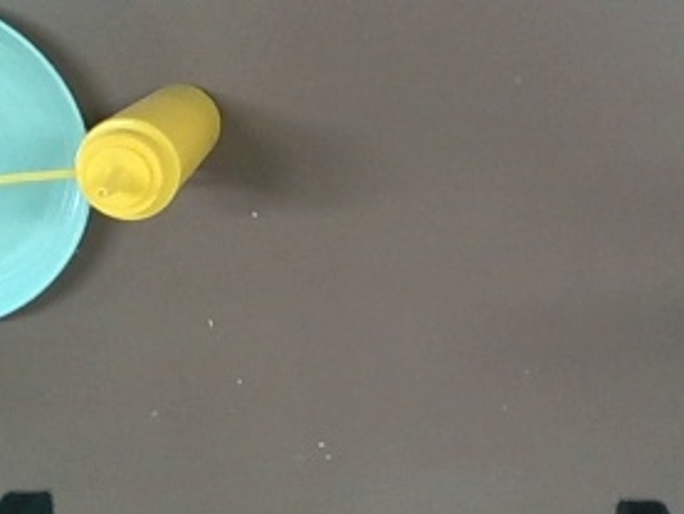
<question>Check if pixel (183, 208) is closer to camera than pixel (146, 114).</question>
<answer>Nope.</answer>
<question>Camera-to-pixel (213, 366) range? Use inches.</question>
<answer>24.3</answer>
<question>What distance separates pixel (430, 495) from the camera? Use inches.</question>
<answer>25.2</answer>
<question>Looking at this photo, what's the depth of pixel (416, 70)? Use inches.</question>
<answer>22.0</answer>
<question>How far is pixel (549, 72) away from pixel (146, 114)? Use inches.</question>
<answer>9.5</answer>
